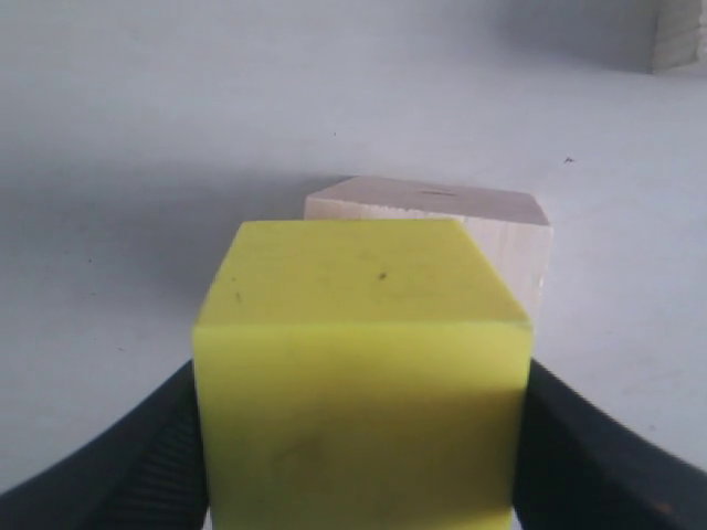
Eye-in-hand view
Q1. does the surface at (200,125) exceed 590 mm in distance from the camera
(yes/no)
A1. no

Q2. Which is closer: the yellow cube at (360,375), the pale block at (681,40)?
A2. the yellow cube

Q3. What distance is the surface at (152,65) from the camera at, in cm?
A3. approx. 27.4 cm

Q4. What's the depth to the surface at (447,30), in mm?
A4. approx. 237 mm

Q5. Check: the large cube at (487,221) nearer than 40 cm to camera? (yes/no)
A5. yes

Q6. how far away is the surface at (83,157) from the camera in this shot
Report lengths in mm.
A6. approx. 295 mm

